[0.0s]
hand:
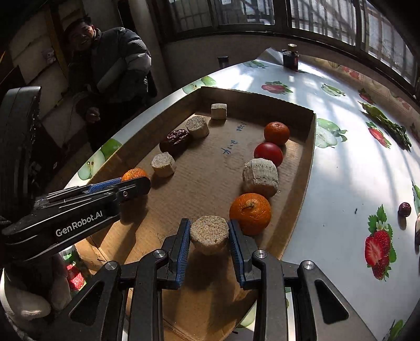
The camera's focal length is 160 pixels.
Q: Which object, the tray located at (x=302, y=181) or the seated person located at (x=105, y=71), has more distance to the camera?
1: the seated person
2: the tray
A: 1
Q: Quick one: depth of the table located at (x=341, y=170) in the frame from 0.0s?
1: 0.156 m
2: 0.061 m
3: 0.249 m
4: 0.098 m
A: 1
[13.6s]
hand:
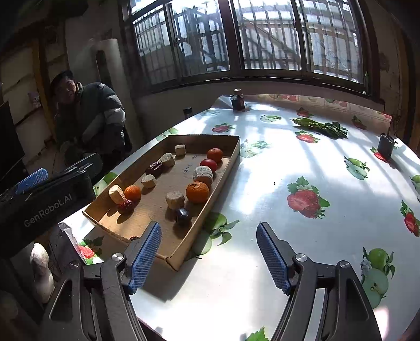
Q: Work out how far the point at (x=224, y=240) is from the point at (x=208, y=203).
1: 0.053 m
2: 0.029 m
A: 1
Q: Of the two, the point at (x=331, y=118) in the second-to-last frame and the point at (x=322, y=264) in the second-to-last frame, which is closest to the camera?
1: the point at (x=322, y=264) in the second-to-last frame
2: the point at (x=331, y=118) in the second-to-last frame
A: 1
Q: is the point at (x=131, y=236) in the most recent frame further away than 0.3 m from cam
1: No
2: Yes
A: 1
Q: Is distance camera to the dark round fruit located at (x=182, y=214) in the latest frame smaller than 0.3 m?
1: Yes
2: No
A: 1
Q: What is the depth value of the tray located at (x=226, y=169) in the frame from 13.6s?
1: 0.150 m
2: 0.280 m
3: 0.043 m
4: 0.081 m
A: 2
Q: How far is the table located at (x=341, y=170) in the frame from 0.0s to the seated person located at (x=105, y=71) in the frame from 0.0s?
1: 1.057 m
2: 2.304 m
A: 1
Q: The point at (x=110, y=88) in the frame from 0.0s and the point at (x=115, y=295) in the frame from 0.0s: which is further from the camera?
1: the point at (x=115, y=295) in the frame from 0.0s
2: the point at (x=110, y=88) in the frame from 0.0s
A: 2
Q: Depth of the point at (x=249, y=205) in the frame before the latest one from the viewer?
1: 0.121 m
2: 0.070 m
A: 1
